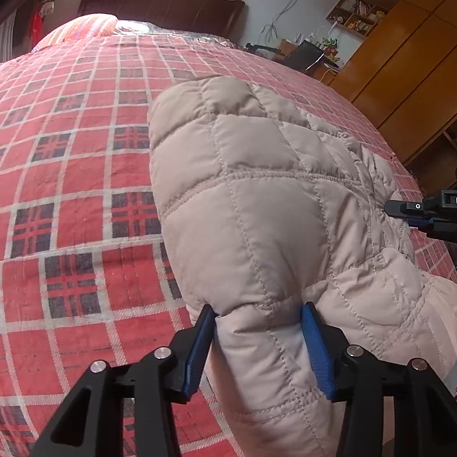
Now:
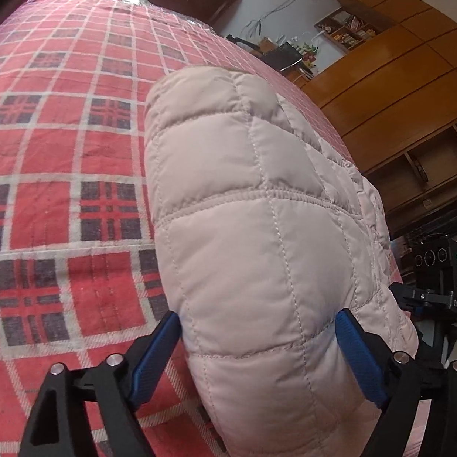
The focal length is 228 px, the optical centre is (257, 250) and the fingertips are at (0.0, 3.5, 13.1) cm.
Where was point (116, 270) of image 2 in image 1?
[141, 258]
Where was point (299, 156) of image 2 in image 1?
[266, 136]
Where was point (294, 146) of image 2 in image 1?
[263, 128]
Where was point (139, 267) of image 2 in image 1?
[160, 255]
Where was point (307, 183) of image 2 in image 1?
[272, 159]
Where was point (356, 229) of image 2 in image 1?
[344, 195]
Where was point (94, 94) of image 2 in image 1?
[115, 124]
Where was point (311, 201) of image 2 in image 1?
[278, 175]
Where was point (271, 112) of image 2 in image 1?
[238, 105]
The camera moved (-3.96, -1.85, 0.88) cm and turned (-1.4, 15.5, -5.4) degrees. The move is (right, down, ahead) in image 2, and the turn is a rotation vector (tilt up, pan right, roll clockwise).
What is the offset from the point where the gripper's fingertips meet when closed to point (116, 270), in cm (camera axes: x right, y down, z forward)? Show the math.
Same point in image 1: (141, 258)
Lens distortion: noticeable, but triangulation still works here
Corrected for the turn = (141, 258) rotated by (1.4, -15.5, 5.4) degrees = (48, 237)
Disparity in x = 48 − 116 = -68 px
Pixels from centre = 48 − 257 = -209 px
Depth = (focal length × move right − pixels from centre × move ahead) ÷ disparity = (228 × (-3.96) − (-209) × 0.88) ÷ (-68) = (-902.88 − (-183.92)) ÷ (-68) = -718.96 ÷ (-68) = 10.6 cm
Right of the camera ≈ -7.6 cm
Down from the camera ≈ 1.1 cm
From the fingertips = (right, down, depth) − fingertips = (-7.6, 1.1, 10.6) − (0.0, 3.5, 13.1) = (-7.6, -2.4, -2.5) cm
Between the fingers? no
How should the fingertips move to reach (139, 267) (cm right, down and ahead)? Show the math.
Same point in image 1: (160, 255)
Lens distortion: noticeable, but triangulation still works here
Corrected for the turn = (160, 255) rotated by (1.4, -15.5, 5.4) degrees = (76, 236)
Disparity in x = 76 − 139 = -63 px
Pixels from centre = 76 − 257 = -181 px
Depth = (focal length × move right − pixels from centre × move ahead) ÷ disparity = (228 × (-3.96) − (-181) × 0.88) ÷ (-63) = (-902.88 − (-159.28)) ÷ (-63) = -743.6 ÷ (-63) = 11.8 cm
Right of the camera ≈ -6.8 cm
Down from the camera ≈ 0.9 cm
From the fingertips = (right, down, depth) − fingertips = (-6.8, 0.9, 11.8) − (0.0, 3.5, 13.1) = (-6.8, -2.6, -1.3) cm
Between the fingers? no
